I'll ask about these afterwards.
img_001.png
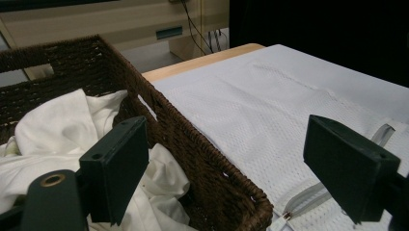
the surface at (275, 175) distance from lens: 268mm
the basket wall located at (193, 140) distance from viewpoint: 169mm
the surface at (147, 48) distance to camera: 2240mm
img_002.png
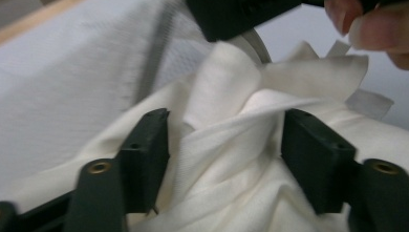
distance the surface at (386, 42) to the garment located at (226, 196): 98mm
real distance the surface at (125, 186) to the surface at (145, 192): 7mm
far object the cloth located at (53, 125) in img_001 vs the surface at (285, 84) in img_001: the surface at (285, 84) in img_001
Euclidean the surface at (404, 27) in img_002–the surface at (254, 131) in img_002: 77mm
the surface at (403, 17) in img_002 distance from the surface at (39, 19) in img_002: 458mm
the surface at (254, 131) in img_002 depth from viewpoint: 95mm
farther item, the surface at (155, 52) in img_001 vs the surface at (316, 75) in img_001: the surface at (155, 52) in img_001
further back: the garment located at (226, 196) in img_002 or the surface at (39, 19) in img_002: the surface at (39, 19) in img_002
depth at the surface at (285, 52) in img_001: 597mm
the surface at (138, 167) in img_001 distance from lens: 86mm
